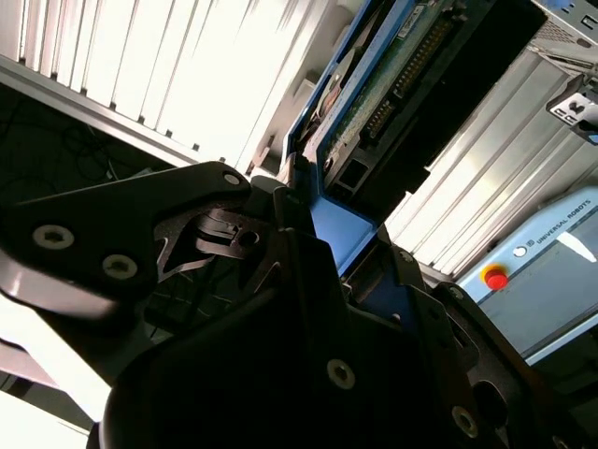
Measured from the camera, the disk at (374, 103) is 0.123 meters away.
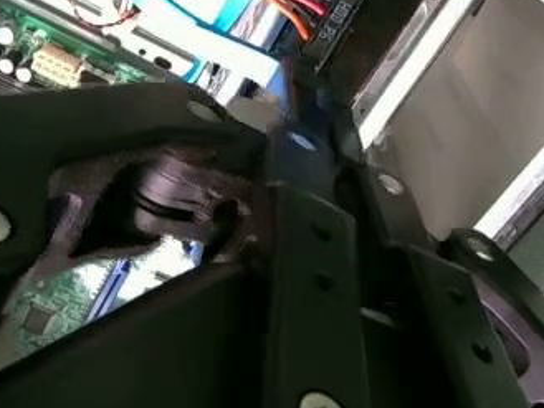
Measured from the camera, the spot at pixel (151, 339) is 0.076 meters away.
